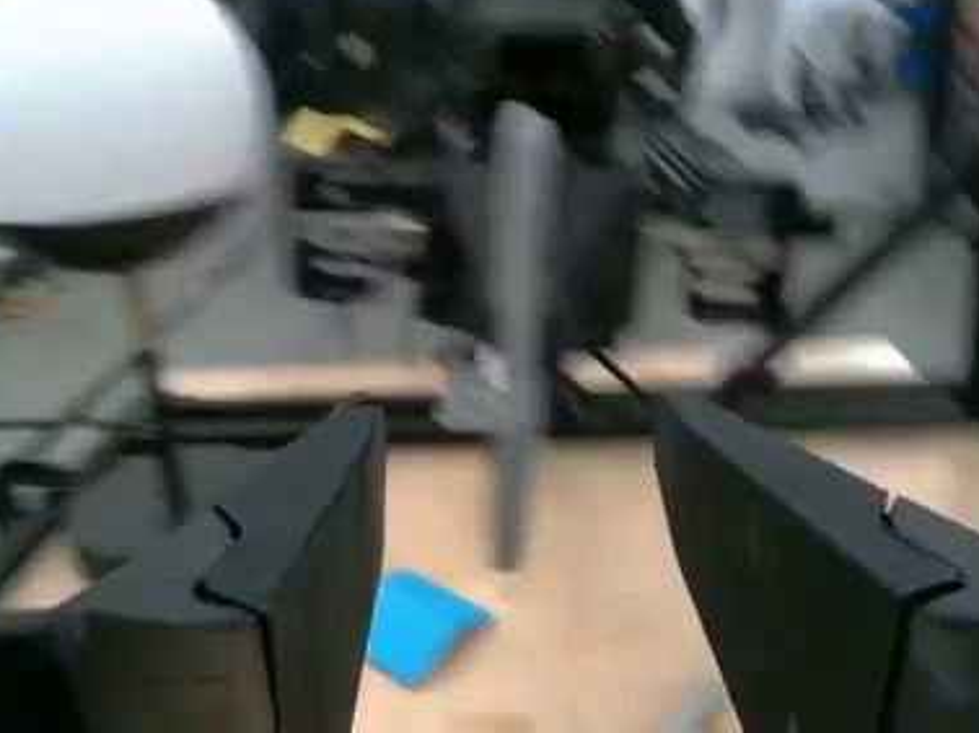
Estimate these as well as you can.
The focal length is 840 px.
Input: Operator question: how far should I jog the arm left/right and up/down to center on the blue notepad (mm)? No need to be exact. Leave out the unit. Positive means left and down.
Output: (+18, +314)
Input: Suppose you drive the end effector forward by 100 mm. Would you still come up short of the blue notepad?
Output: Yes.
